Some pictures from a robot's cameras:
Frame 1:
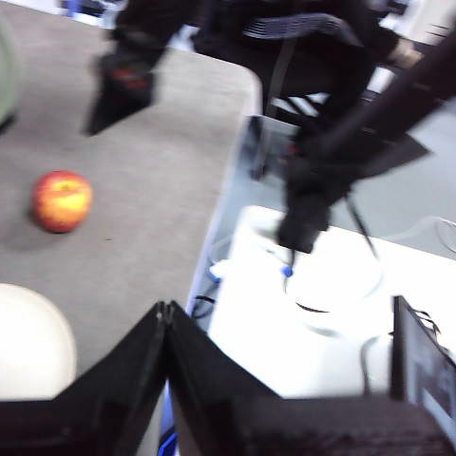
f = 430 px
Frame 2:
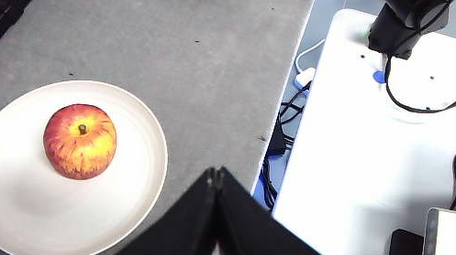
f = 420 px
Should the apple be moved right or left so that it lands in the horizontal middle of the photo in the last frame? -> right
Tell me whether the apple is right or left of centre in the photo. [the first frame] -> left
